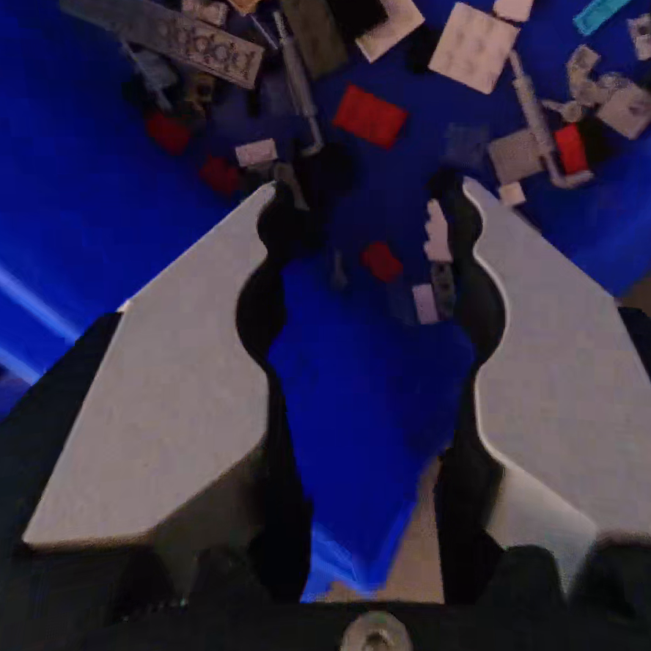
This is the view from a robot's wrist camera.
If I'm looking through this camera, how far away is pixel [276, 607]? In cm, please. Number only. 6
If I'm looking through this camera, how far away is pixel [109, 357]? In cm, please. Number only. 9
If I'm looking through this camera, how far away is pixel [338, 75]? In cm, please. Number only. 21
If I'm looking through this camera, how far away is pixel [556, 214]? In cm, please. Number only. 21
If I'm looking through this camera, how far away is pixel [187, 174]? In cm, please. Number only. 23
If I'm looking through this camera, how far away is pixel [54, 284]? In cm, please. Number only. 16
